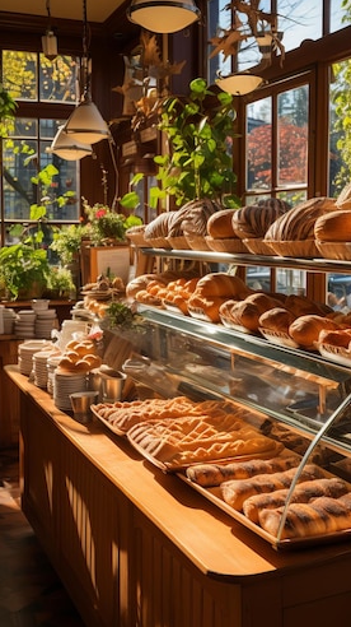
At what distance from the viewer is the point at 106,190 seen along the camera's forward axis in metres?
7.88

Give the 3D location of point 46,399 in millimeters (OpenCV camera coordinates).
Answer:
(-657, 437, 4005)

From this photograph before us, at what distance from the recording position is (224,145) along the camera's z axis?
4.95 meters

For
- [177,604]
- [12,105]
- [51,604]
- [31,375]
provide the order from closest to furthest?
[177,604] → [51,604] → [31,375] → [12,105]

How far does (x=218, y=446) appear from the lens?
8.49ft

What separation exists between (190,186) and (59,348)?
4.55ft

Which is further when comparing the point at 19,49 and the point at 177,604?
the point at 19,49

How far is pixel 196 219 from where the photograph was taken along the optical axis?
10.8ft

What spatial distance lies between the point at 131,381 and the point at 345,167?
1.70 metres

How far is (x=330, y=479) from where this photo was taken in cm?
211

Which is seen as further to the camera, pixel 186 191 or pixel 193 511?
pixel 186 191

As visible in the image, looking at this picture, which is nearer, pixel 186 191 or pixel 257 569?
pixel 257 569

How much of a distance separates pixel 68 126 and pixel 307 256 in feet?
8.70

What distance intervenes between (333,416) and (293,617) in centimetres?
50

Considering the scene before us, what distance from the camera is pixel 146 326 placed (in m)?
3.73

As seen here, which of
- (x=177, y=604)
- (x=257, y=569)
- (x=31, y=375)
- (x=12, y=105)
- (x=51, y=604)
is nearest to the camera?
(x=257, y=569)

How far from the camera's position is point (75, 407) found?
349cm

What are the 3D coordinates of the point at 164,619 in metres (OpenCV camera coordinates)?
(-0.03, 0.93, 2.39)

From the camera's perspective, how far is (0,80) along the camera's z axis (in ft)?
23.7

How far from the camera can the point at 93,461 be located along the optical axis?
2887mm

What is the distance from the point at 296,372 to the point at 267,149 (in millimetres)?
3137

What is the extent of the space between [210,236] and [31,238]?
4.84m

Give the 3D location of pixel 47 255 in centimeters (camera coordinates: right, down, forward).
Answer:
(-127, -58, 783)
